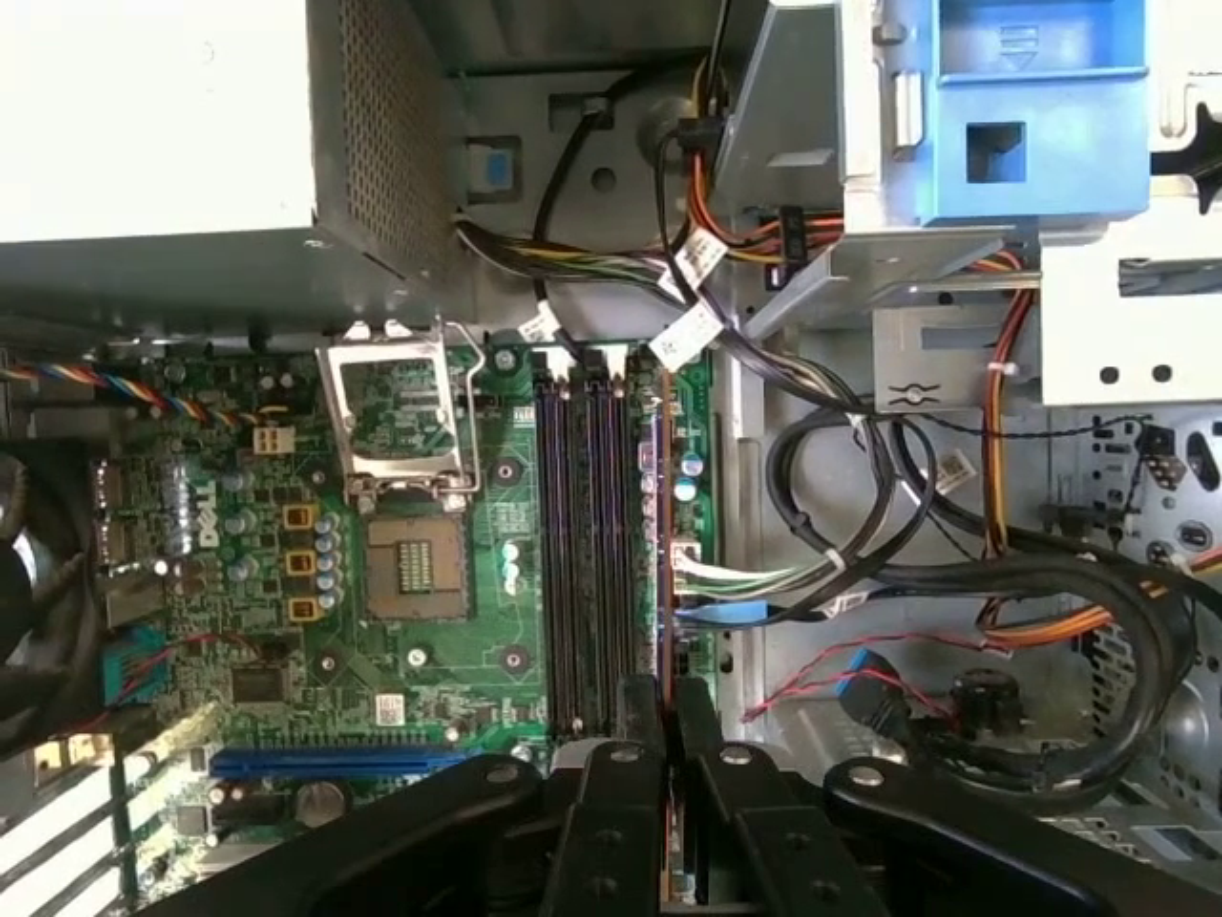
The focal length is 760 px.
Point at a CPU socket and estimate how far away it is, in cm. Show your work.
Location: (411, 570)
Edge pixels: (417, 518), (417, 619)
Span in the image = 619 - 518 = 101 px
Actual span ~ 4.0 cm
Depth = focal length * actual span / span in the image = 760 * 4.0 / 101 = 30.1 cm
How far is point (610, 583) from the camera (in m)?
0.293
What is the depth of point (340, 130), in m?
0.168
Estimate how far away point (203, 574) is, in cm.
30.3
